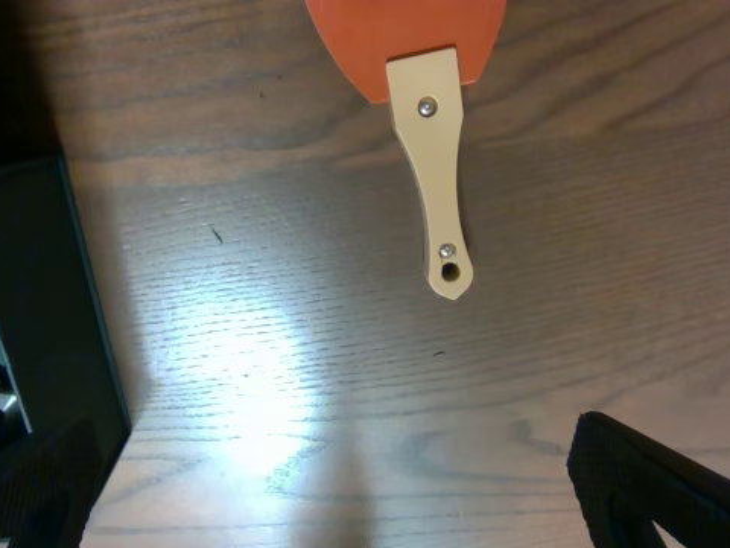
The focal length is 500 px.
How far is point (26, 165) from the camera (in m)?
0.23
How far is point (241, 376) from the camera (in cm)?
30.8
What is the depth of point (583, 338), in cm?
30.3
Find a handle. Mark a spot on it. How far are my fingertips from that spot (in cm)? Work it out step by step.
Where the fingertips would meet: at (330, 453), depth ≈ 9.5 cm
Handle: at (422, 75), depth ≈ 23.2 cm
Ahead = object depth - fingertip depth = 23.2 - 9.5 = 13.7 cm
Right of the fingertips ≈ 4.3 cm
Down from the fingertips ≈ -12.8 cm
Straight-line distance = sqrt(ahead^2 + right^2 + down^2) = sqrt(13.7^2 + 4.3^2 + (-12.8)^2) = 19.2 cm
